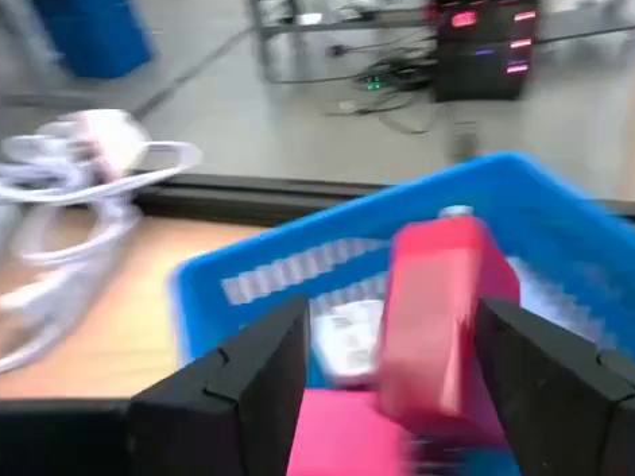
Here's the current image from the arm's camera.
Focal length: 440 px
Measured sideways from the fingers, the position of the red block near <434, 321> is 1.2 centimetres to the right.
